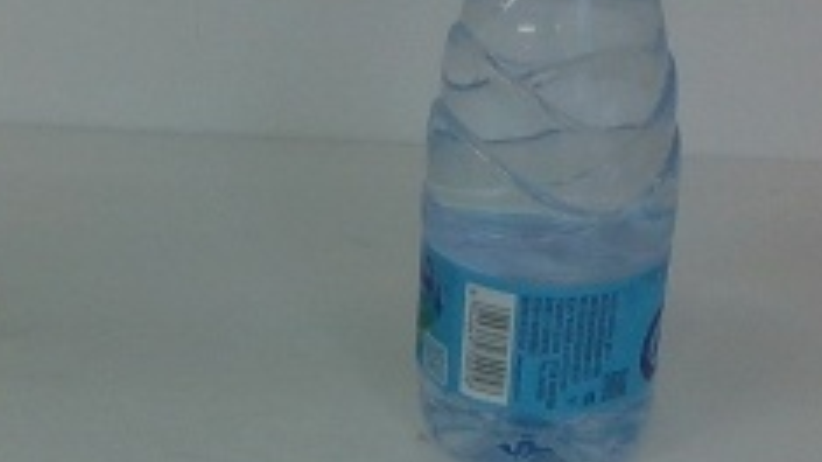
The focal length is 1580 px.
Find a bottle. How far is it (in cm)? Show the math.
Pixel: (554, 152)
Edges: (426, 138), (678, 150)
Size in the image = √((678 - 426)² + (150 - 138)²) = 252 px
True size ≈ 6.1 cm
Distance = focal length · true size / size in the image = 1580 · 6.1 / 252 = 38.2 cm
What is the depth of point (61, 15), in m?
0.634
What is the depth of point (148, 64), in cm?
64.0
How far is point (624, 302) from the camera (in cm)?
39.8
